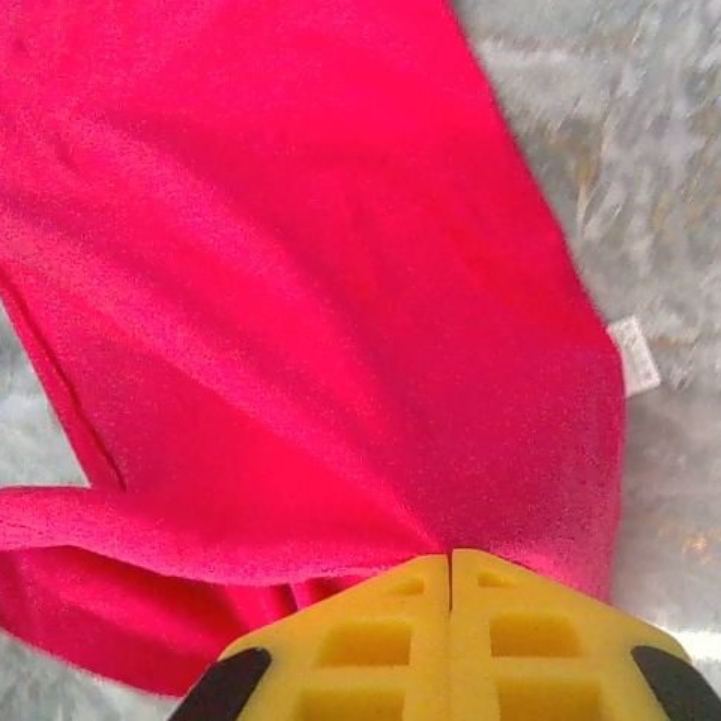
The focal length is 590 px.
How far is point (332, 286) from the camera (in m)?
0.291
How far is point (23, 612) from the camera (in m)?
0.369
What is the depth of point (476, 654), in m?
0.063
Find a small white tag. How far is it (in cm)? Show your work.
Position in the image: (640, 368)
Edges: (622, 320), (645, 390)
Span in the image = sqrt((645 - 622)^2 + (390 - 320)^2) = 74 px
Real span ≈ 3.0 cm
Depth = focal length * real span / span in the image = 590 * 3.0 / 74 = 23.9 cm
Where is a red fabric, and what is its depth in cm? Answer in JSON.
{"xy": [263, 229], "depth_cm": 30.9}
